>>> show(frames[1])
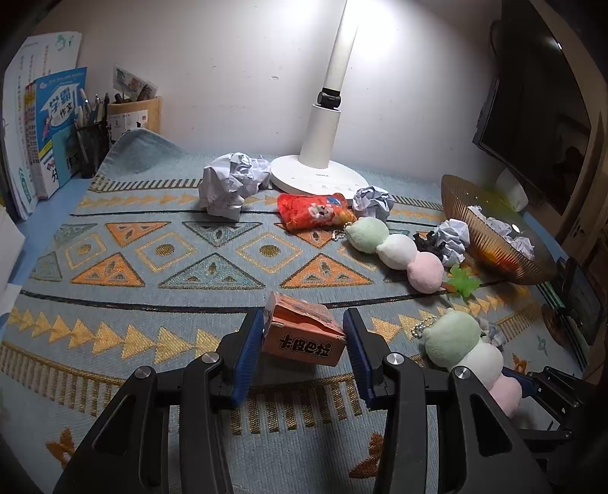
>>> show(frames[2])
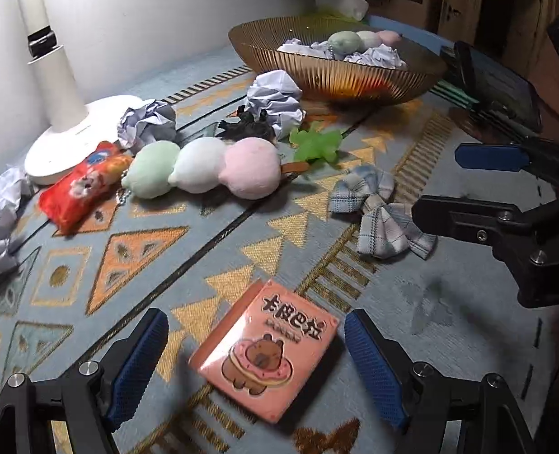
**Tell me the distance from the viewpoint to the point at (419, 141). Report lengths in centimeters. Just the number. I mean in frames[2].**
25.3

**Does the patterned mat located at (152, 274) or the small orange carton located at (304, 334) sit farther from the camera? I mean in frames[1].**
patterned mat

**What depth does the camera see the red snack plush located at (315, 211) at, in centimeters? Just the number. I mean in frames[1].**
24.2

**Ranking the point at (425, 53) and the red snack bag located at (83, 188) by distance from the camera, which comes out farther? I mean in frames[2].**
point at (425, 53)

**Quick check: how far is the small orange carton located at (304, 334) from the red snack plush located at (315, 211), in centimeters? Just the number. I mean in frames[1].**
16.3

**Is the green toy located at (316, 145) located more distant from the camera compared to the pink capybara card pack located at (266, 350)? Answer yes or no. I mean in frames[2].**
Yes

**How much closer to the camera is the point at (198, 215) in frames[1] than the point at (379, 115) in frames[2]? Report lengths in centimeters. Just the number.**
4.7

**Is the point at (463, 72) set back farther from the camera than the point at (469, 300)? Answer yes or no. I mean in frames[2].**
Yes

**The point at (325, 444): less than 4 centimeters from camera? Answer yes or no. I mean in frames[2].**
No

